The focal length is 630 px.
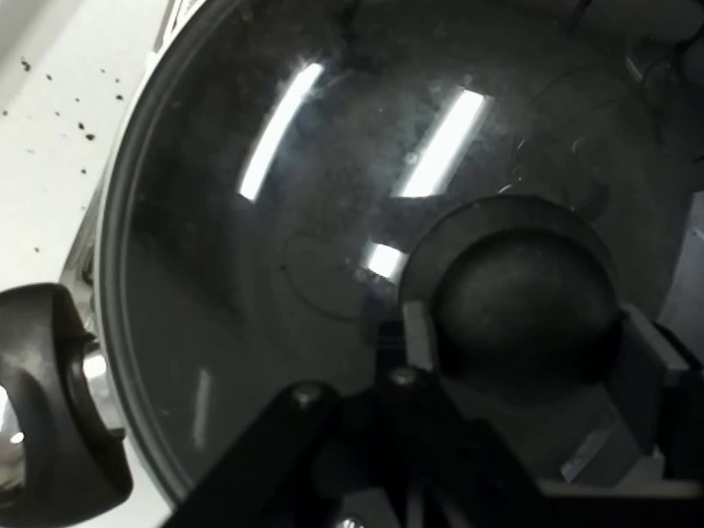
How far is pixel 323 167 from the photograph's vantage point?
0.213 m

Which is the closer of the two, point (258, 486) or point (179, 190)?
point (258, 486)

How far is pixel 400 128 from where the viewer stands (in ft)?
0.689

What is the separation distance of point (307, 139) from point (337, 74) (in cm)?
2.4

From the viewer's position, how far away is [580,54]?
0.204m

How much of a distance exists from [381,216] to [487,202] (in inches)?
1.63

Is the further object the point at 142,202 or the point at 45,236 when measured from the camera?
the point at 45,236

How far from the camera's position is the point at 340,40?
21.0 cm

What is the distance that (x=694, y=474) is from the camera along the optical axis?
0.097m

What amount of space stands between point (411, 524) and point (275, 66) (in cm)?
15.5

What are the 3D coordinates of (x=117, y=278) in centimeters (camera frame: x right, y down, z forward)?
(-7.5, 0.5, 21.2)

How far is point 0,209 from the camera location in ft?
1.087

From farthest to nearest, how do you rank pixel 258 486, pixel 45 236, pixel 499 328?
pixel 45 236
pixel 499 328
pixel 258 486

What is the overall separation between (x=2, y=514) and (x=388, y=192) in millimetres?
164

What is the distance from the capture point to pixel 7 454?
0.740 ft

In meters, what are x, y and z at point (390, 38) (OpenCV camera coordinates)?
(0.013, -0.074, 0.209)

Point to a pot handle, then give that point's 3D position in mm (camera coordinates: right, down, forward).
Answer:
(53, 409), at (-98, 48, 215)

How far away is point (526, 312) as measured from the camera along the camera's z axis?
0.524ft

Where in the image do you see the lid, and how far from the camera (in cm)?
[253, 298], 21.8 cm
